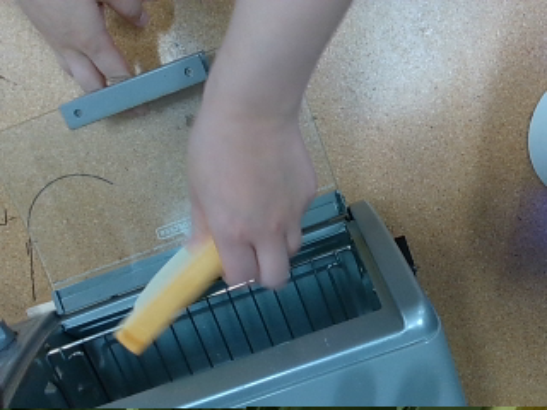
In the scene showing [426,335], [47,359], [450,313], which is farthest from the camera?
[450,313]

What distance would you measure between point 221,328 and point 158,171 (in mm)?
182

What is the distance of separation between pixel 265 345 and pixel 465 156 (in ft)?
0.91

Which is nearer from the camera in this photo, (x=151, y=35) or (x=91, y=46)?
(x=91, y=46)

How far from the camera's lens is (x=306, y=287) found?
1.415ft

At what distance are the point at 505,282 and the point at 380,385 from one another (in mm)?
308

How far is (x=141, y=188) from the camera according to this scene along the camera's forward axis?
539 millimetres

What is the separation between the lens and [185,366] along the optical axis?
457 millimetres

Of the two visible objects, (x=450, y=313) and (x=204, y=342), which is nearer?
(x=204, y=342)

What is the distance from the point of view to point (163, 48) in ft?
1.67

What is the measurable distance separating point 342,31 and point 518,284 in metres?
0.33

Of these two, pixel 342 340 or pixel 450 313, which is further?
pixel 450 313

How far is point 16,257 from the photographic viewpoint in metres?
0.56

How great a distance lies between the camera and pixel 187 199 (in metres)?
0.54

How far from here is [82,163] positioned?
0.53m

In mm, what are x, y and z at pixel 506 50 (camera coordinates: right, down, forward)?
(217, -149, 511)

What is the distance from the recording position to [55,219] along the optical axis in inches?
21.48

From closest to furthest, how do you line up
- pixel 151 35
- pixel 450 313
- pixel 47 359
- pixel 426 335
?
pixel 426 335
pixel 47 359
pixel 151 35
pixel 450 313

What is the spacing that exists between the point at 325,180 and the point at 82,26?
0.26 meters

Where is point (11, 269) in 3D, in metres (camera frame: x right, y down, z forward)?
(-0.288, 0.069, 0.558)

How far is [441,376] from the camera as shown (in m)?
0.32

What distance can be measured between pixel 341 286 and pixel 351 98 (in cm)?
19.6

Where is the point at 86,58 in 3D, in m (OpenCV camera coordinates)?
(-0.168, -0.125, 0.452)
